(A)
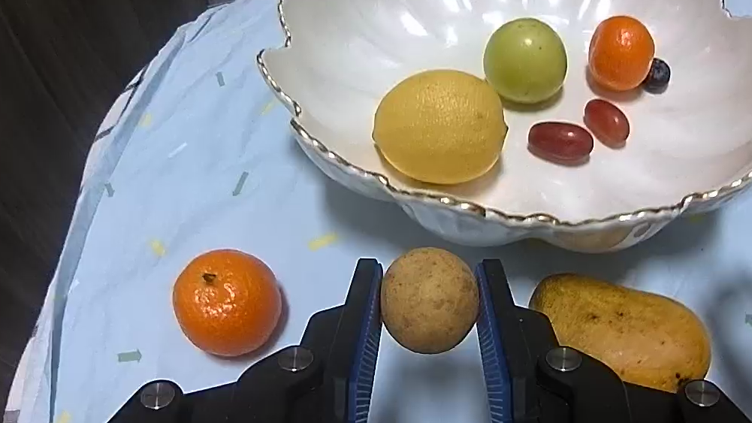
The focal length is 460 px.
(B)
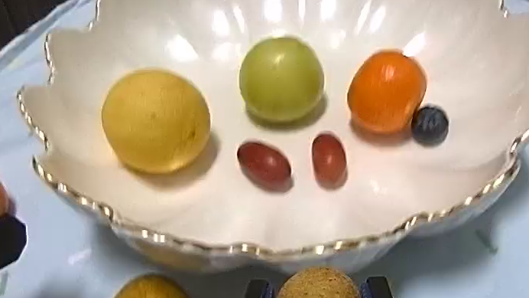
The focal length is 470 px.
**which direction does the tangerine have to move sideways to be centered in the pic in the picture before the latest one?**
right

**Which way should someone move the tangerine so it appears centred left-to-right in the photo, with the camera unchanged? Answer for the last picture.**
left

